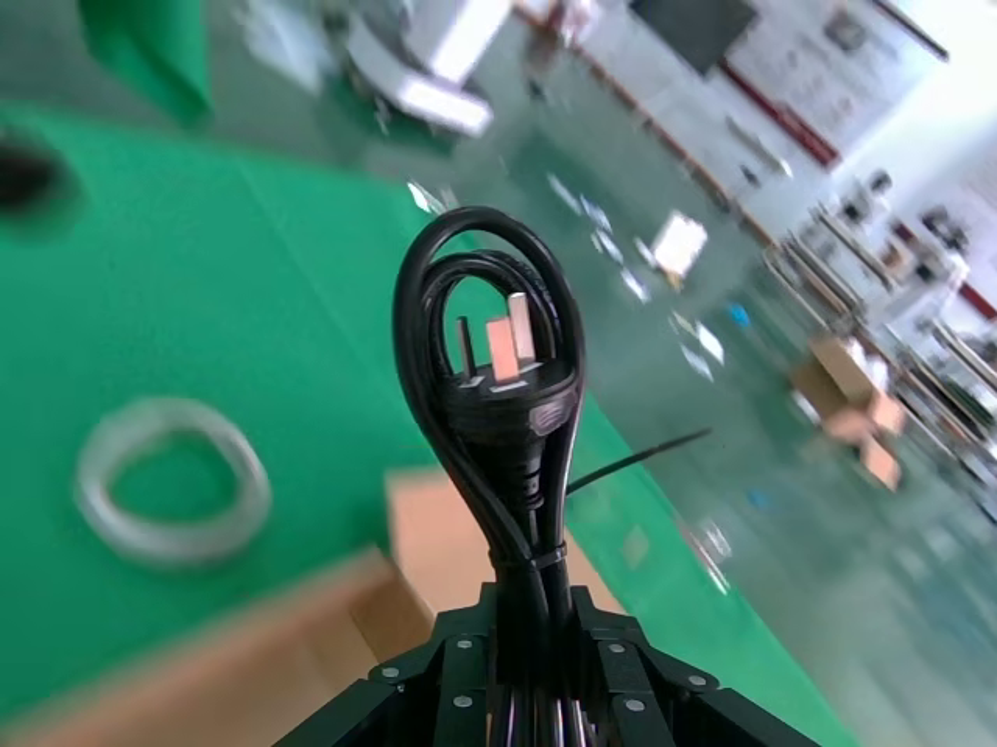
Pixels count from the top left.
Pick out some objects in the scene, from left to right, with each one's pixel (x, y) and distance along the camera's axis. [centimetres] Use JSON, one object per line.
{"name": "white tape roll", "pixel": [126, 434], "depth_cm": 33.3}
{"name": "cardboard box", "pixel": [250, 677], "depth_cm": 30.1}
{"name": "whiteboard", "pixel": [829, 72], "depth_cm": 631.9}
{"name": "cardboard box", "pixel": [851, 408], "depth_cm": 369.1}

